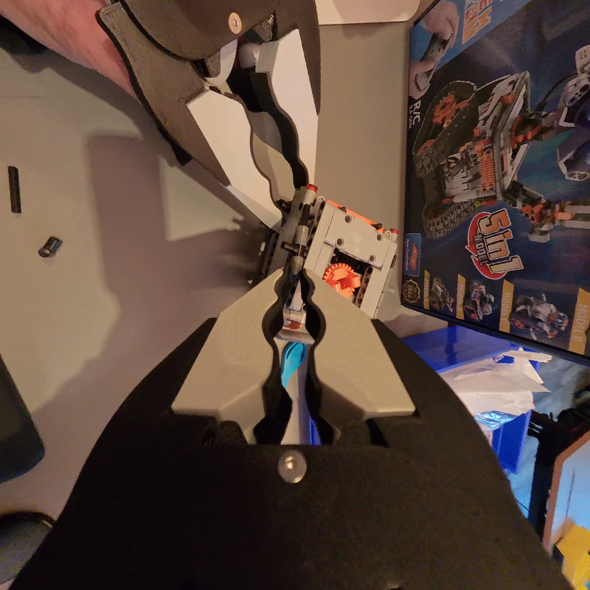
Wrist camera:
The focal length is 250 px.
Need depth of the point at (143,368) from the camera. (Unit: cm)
Roughly 23.4 centimeters.
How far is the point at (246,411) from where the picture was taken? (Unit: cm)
Maybe 6.7 centimeters.
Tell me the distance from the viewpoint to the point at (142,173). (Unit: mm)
Roughly 206 millimeters.
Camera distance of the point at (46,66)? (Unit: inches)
Depth: 6.8 inches.
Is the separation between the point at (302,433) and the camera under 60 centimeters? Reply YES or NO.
YES
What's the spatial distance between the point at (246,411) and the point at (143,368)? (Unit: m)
That's roughly 0.214 meters.
